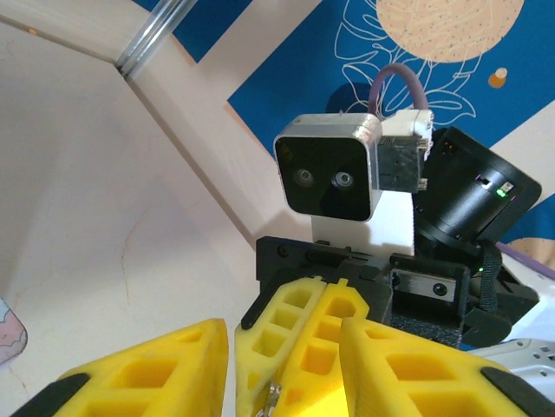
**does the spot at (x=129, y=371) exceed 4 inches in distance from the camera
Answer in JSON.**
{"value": false}

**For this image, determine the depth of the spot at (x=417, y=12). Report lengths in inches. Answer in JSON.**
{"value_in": 24.1}

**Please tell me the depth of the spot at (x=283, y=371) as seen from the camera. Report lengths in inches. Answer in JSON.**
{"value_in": 4.4}

